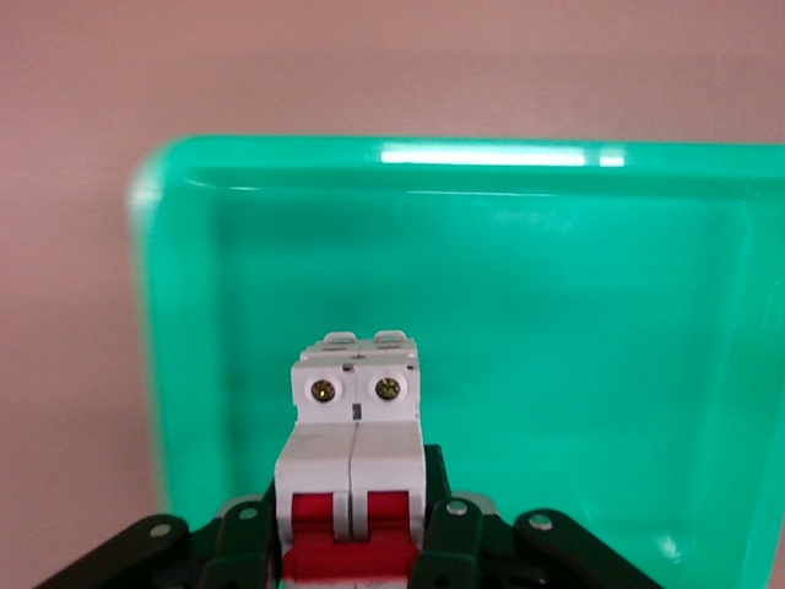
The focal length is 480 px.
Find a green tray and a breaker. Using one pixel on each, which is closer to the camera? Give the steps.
Green tray: pixel (586, 291), depth ≈ 25.7 cm
Breaker: pixel (350, 466), depth ≈ 11.8 cm
Depths: 11.8 < 25.7
Closer: breaker
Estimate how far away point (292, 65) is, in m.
0.24
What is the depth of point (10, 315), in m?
0.27
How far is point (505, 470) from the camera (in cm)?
28.4
